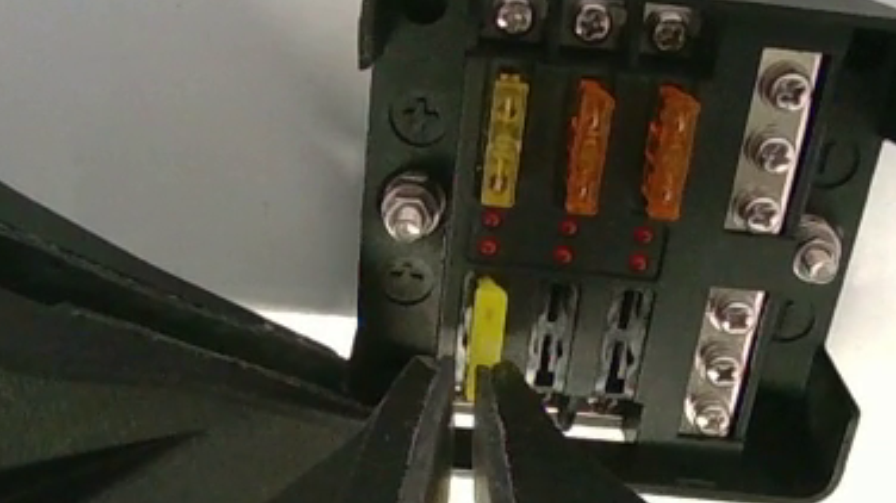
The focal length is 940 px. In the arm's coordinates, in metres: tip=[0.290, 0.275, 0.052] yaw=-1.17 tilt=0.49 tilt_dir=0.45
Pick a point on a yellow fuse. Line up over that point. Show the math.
Yellow fuse: at (506, 115)
Going straight down, the gripper lands at: (448, 343)
Offset right in the image ≈ 0.011 m
Offset up in the image ≈ 0.041 m
Image right, in the arm's axes = (cos(yaw), sin(yaw)) = (cos(-1.17), sin(-1.17)) = (0.390, -0.921)
Image up, in the arm's axes = (-sin(yaw), cos(yaw)) = (0.921, 0.390)
Move = offset right × image right + offset up × image up = 0.011 × (0.390, -0.921) + 0.041 × (0.921, 0.390) = (0.042, 0.006) m
Target = tip + move = (0.290, 0.275) + (0.042, 0.006) = (0.332, 0.281) m
Distance to move = √(0.042² + 0.006²) = 0.042 m
Lined up already (within 0.02 m)? 0.042 ≥ 0.02, so no
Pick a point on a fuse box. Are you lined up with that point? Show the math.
Fuse box: at (623, 158)
Going straight down, the gripper lands at: (448, 343)
Offset right in the image ≈ 0.029 m
Offset up in the image ≈ 0.032 m
Image right, in the arm's axes = (cos(yaw), sin(yaw)) = (cos(-1.17), sin(-1.17)) = (0.390, -0.921)
Image up, in the arm's axes = (-sin(yaw), cos(yaw)) = (0.921, 0.390)
Move = offset right × image right + offset up × image up = 0.029 × (0.390, -0.921) + 0.032 × (0.921, 0.390) = (0.041, -0.014) m
Target = tip + move = (0.290, 0.275) + (0.041, -0.014) = (0.331, 0.261) m
Distance to move = √(0.041² + (-0.014)²) = 0.043 m
Lined up (within 0.02 m)? 0.043 ≥ 0.02, so no
